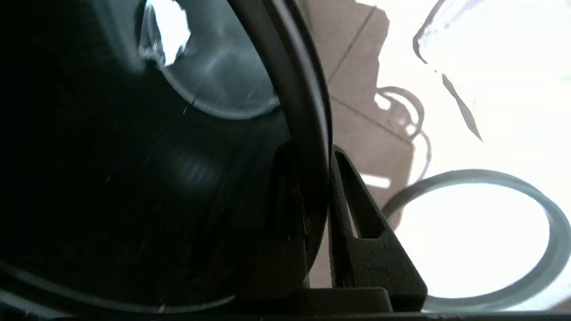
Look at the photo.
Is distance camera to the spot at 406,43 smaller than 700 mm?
Yep
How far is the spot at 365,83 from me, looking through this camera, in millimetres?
334 mm
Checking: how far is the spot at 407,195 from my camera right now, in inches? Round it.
15 in
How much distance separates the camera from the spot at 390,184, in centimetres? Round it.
39 cm
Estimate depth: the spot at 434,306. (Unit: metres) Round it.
0.48 m
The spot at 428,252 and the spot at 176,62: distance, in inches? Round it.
17 in
